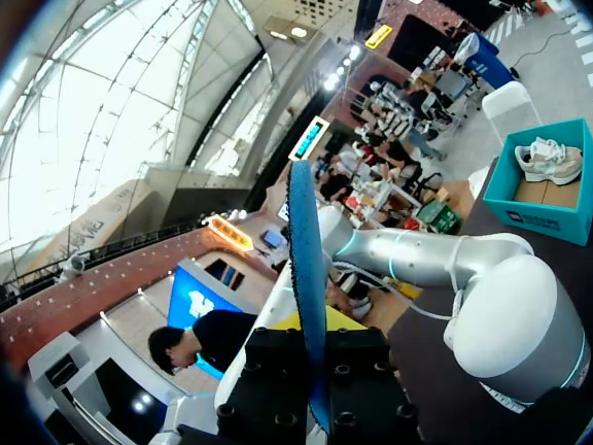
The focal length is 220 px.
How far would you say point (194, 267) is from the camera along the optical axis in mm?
1179

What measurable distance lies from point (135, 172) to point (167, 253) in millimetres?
1736

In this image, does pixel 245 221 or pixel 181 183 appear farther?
pixel 245 221

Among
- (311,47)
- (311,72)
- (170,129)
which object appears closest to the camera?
(170,129)

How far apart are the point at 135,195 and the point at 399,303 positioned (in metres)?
4.878

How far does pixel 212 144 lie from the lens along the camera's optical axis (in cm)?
500.0

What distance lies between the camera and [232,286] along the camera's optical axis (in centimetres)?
390.1

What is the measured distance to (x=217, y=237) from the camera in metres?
4.990

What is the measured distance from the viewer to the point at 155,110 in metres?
3.046

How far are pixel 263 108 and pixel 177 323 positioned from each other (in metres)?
5.790

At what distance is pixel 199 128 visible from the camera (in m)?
4.360

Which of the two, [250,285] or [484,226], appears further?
[250,285]

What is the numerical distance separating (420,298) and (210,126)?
17.471ft

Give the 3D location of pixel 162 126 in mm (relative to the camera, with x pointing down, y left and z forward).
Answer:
(-1897, 2713, 3404)

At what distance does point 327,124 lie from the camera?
595.8cm

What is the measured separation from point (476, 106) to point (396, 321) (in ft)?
12.085

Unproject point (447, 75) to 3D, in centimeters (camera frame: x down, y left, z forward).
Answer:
(-245.5, -236.8, 228.3)

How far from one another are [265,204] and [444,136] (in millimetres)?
5163

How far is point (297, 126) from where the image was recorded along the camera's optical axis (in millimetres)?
6235

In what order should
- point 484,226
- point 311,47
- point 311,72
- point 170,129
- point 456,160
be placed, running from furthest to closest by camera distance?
point 311,72, point 311,47, point 170,129, point 456,160, point 484,226

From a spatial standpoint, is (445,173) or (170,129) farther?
(170,129)

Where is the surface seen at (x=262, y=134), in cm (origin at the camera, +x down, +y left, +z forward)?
(-254.1, 103.7, 589.1)

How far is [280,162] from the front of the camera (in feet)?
21.528
